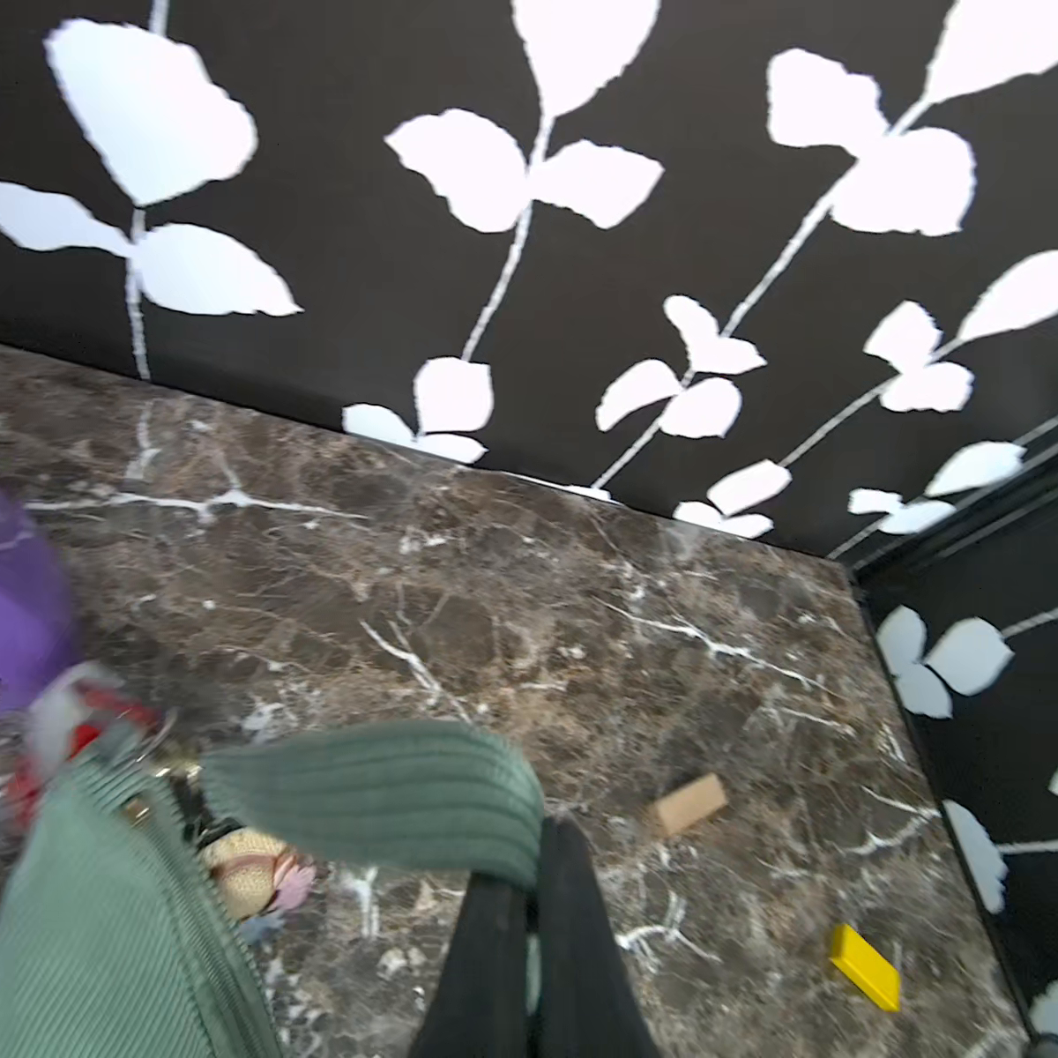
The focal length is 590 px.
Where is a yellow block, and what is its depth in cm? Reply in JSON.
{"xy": [853, 957], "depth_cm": 49.0}
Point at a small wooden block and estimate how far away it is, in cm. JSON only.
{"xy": [701, 799], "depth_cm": 50.4}
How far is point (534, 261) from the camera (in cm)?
44.6
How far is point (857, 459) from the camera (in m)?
0.661
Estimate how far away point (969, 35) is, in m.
0.347
